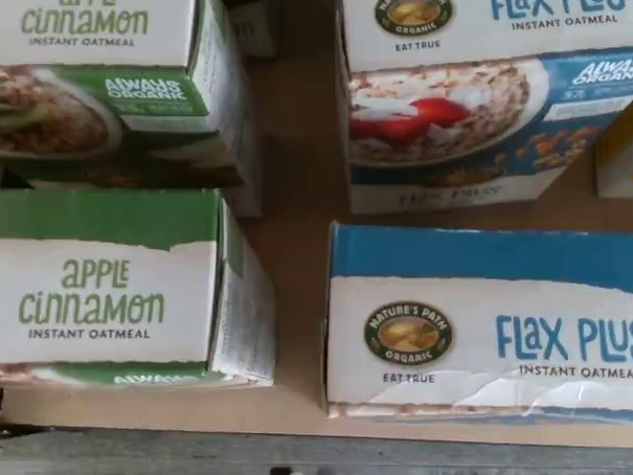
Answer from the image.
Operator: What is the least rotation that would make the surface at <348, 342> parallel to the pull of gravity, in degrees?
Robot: 85
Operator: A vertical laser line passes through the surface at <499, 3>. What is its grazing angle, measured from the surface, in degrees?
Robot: 89
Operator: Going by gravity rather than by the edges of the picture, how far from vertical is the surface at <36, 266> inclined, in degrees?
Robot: 85
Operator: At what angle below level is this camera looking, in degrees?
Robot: 77
